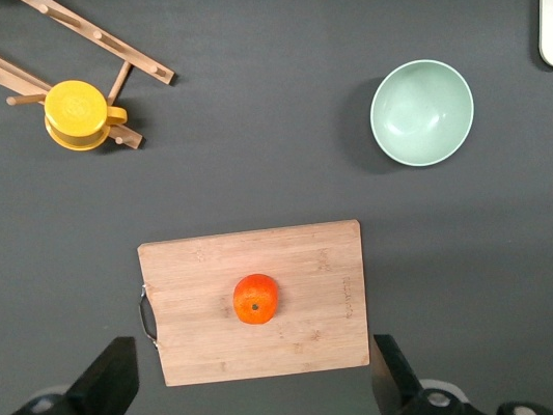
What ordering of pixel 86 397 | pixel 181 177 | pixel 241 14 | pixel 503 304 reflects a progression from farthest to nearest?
pixel 503 304 → pixel 181 177 → pixel 241 14 → pixel 86 397

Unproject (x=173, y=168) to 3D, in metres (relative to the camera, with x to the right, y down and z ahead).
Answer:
(-0.149, -0.056, 0.586)

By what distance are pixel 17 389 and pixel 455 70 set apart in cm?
84.3

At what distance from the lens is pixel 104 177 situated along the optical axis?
0.59 m

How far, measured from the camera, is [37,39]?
1.798 feet

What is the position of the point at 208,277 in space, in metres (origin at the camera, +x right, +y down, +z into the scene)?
(-0.103, 0.105, 0.606)

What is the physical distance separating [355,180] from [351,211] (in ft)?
0.15

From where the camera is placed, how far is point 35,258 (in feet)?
2.01

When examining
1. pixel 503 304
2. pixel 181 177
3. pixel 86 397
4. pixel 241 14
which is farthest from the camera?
pixel 503 304

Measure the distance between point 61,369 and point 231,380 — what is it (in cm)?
27.8

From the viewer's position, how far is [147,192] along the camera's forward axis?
0.59 meters

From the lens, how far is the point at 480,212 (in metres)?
0.60

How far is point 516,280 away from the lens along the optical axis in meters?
0.62

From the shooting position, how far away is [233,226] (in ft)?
1.98

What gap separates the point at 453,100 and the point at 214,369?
0.54m

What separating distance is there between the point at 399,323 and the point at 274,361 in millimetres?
209

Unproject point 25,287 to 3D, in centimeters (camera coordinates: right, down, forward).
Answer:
(-39.0, 12.5, 62.3)

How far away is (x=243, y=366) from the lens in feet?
2.09

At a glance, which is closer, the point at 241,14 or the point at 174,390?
the point at 241,14

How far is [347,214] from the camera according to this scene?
0.60m

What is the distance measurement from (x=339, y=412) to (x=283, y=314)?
20.8 cm

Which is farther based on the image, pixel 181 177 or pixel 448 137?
pixel 181 177

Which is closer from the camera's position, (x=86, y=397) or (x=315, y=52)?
(x=86, y=397)
